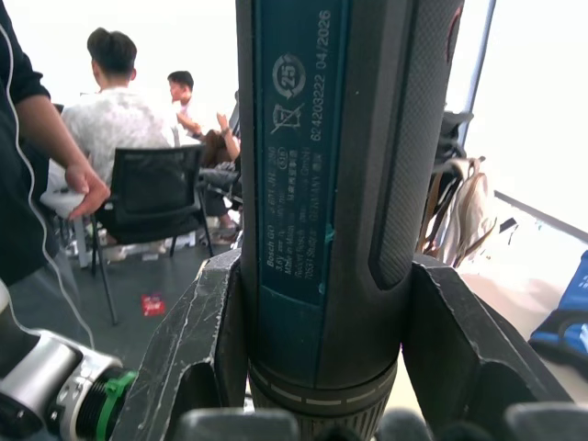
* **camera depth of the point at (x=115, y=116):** 55 inches.
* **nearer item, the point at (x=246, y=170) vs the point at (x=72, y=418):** The point at (x=246, y=170).
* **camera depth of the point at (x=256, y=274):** 3 inches.
